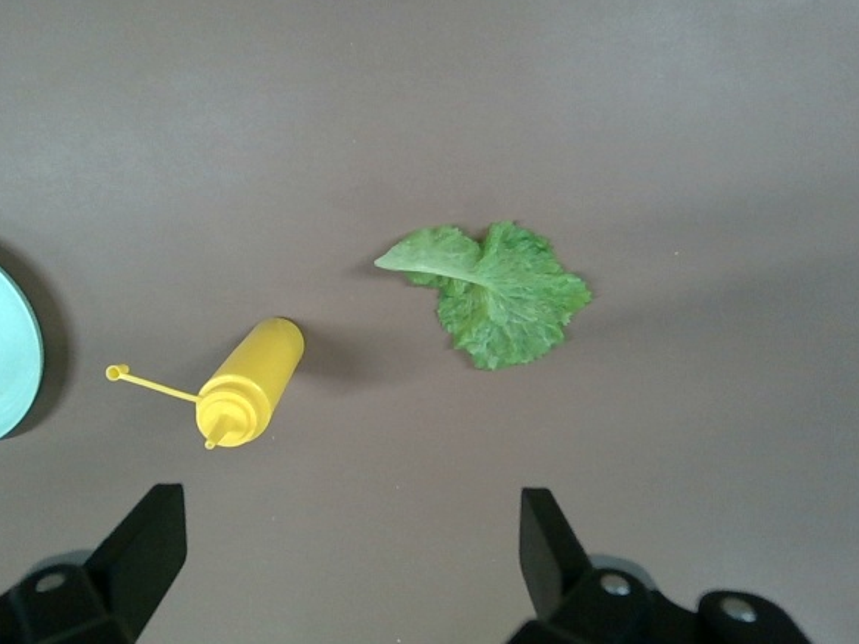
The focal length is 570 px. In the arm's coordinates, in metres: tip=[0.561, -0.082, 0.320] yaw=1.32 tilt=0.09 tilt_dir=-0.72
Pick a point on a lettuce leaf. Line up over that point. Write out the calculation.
Lettuce leaf: pixel (495, 292)
Where the gripper would land: (394, 289)
Error right in the image: about 0.081 m
Error up in the image: about 0.000 m
Image right, in the arm's axes = (cos(yaw), sin(yaw)) = (cos(1.32), sin(1.32)) = (0.248, 0.969)
Image up, in the arm's axes = (-sin(yaw), cos(yaw)) = (-0.969, 0.248)
Move = error right * image right + error up * image up = 0.081 * (0.248, 0.969) + 0.000 * (-0.969, 0.248) = (0.020, 0.078) m
Target = tip + move = (0.561, -0.082) + (0.020, 0.078) = (0.581, -0.004) m
Distance to move = sqrt(0.020^2 + 0.078^2) = 0.081 m
Lined up before moving (within 0.02 m)? 0.081 >= 0.02, so no
